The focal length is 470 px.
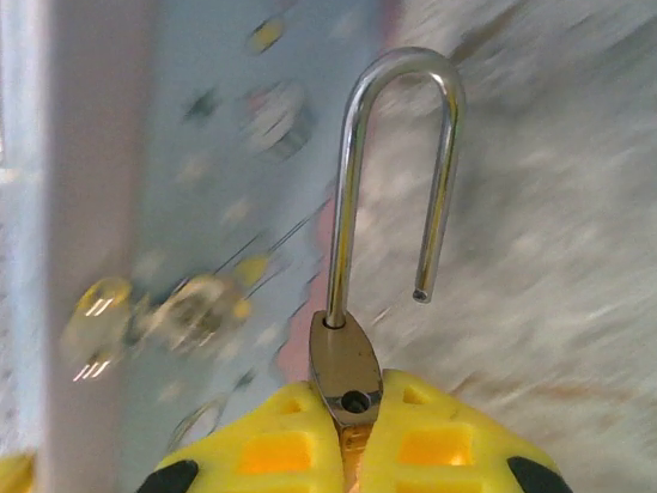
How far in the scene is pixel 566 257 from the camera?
0.084m

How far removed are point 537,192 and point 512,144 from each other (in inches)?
0.44

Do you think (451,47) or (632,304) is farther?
(451,47)

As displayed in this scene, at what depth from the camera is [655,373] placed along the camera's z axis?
0.073 meters

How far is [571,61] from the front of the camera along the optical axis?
79mm

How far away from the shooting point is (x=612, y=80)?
74mm

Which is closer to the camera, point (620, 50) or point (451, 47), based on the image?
point (620, 50)

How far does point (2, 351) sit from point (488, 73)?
0.777 meters

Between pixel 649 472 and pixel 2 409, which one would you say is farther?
pixel 2 409

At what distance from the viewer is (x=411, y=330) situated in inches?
4.62

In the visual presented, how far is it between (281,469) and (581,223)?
0.216 feet

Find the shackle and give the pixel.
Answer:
[342, 183]

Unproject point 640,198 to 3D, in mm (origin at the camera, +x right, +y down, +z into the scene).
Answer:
(50, -8, 72)

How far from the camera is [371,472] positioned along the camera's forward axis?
62 millimetres

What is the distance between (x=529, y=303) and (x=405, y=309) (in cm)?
3.5

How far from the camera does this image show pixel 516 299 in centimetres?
9.3

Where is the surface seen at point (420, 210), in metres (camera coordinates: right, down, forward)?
(0.022, -0.009, 0.112)

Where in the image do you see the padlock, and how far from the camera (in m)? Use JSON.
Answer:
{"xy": [345, 369], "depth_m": 0.088}

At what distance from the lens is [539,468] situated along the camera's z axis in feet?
0.200
